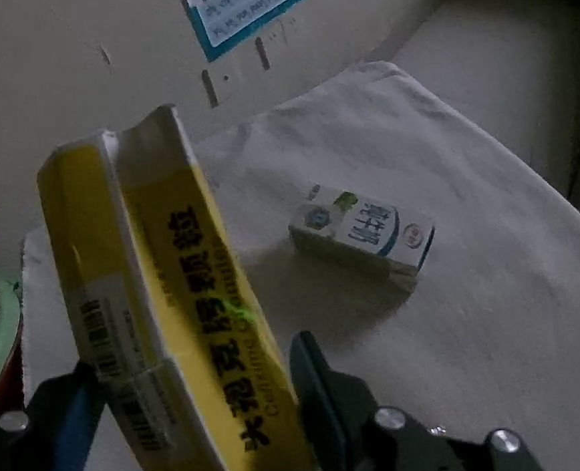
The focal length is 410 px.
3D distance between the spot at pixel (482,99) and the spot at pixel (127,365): 1.36 metres
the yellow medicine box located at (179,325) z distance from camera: 0.09 metres
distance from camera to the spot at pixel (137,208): 0.10 metres
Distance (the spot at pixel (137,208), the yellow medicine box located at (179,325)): 0.03 metres
